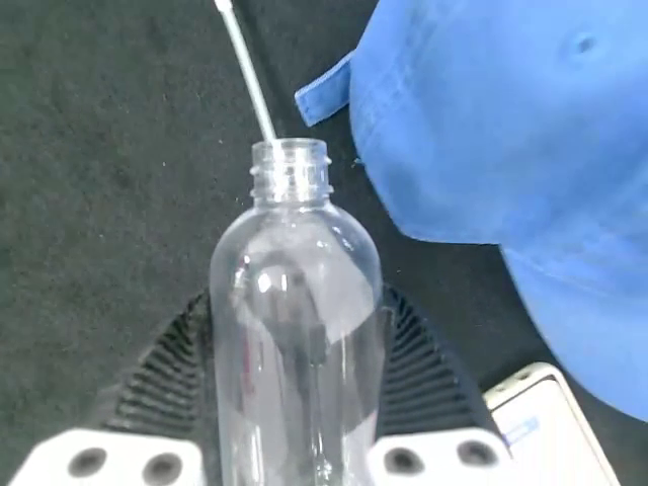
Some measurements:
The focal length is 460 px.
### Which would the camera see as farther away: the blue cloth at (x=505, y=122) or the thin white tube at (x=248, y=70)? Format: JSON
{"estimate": "thin white tube"}

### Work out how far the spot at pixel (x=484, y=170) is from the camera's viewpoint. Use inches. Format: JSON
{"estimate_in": 5.3}

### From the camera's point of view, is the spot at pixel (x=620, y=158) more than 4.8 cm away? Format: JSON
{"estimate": true}

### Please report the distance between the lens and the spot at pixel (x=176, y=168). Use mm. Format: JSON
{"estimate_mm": 186}

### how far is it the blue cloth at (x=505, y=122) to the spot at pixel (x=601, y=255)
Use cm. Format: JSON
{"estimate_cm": 5.1}

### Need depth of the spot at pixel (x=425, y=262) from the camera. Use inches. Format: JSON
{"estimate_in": 7.6}

